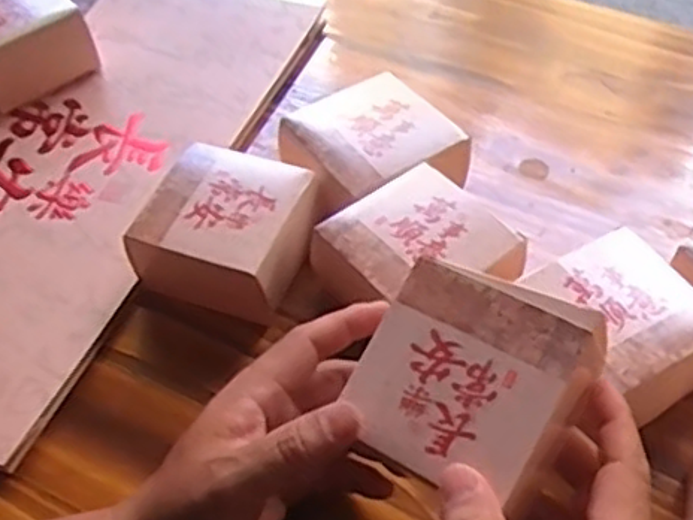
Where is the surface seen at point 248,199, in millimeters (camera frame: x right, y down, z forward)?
(-57, -35, 505)

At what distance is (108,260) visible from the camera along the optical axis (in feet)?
1.761

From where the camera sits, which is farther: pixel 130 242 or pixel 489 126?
pixel 489 126

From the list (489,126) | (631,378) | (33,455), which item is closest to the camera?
(631,378)

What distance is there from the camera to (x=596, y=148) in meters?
0.596

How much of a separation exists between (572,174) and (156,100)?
1.023 ft

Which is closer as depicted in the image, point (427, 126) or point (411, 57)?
point (427, 126)

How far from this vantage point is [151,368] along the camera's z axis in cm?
51.4

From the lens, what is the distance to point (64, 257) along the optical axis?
1.801 ft

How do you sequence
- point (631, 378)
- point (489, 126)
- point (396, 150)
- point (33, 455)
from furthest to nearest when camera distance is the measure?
1. point (489, 126)
2. point (396, 150)
3. point (33, 455)
4. point (631, 378)

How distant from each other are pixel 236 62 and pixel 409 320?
385 mm

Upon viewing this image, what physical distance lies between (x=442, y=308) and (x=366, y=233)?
13.0cm

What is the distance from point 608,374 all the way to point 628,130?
25.9cm

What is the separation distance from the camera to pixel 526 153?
594mm

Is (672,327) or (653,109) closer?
(672,327)

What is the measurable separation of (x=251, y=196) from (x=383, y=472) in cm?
18.2

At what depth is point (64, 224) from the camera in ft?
1.908

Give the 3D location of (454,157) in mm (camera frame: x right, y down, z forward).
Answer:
(68, -64, 536)

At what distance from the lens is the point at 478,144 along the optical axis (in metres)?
0.594

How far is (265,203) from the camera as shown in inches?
19.83

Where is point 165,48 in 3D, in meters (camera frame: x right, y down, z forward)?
(-0.143, -0.167, 0.691)

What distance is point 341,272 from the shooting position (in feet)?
1.746
